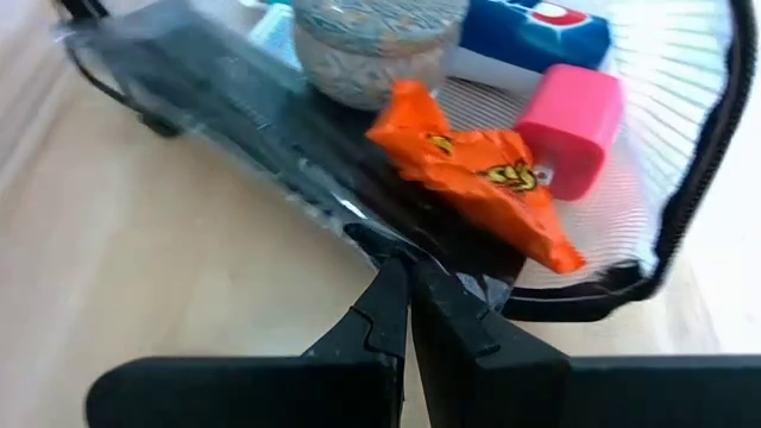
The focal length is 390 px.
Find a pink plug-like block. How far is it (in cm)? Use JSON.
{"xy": [568, 120], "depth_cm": 12.9}
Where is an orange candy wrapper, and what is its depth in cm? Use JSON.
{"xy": [473, 164], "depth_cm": 11.1}
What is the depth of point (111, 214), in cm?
15.4
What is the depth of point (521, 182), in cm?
11.3
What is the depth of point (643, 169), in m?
0.163
